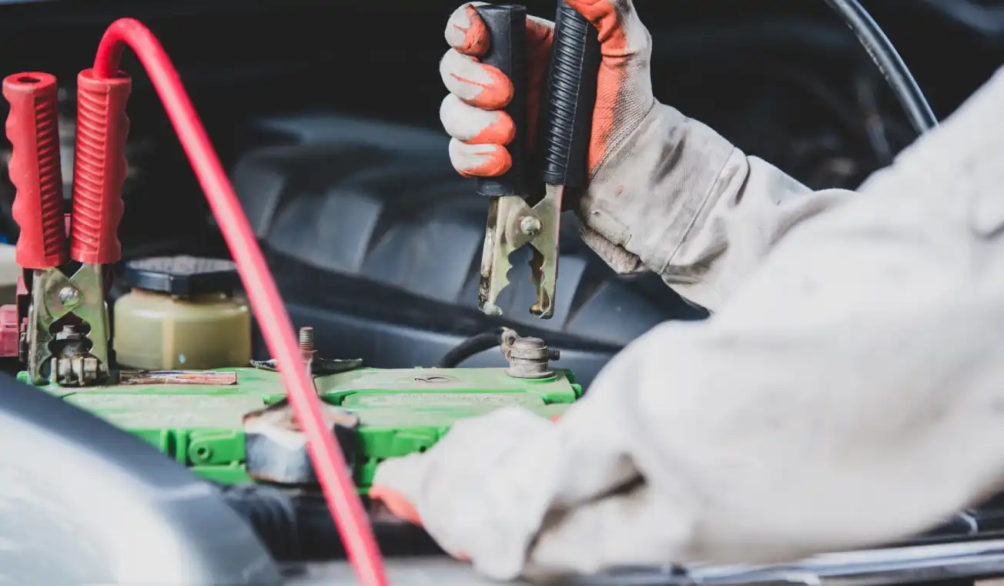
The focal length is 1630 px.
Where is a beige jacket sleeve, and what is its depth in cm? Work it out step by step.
Location: (691, 207)
Edges: (582, 199), (849, 195)
Size in pixels = √((849 − 582)² + (199 − 195)²) = 267 px
Real size ≈ 15.1 cm
Distance = focal length × real size / size in pixels = 1630 × 15.1 / 267 = 92.2 cm
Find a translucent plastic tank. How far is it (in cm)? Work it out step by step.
Location: (181, 316)
Edges: (112, 312), (250, 320)
Size in pixels = √((250 − 112)² + (320 − 312)²) = 138 px
Real size ≈ 7.3 cm
Distance = focal length × real size / size in pixels = 1630 × 7.3 / 138 = 86.2 cm
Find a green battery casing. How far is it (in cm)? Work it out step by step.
Location: (357, 391)
Edges: (40, 387), (578, 396)
Size in pixels = √((578 − 40)² + (396 − 387)²) = 538 px
Real size ≈ 26.1 cm
Distance = focal length × real size / size in pixels = 1630 × 26.1 / 538 = 79.1 cm
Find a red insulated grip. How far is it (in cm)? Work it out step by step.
Location: (99, 168)
Edges: (93, 262), (103, 79)
Size in pixels = √((103 − 93)² + (262 − 79)²) = 183 px
Real size ≈ 8.9 cm
Distance = focal length × real size / size in pixels = 1630 × 8.9 / 183 = 79.3 cm
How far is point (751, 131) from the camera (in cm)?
115.6
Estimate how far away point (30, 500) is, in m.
0.65
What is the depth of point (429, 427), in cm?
76.1
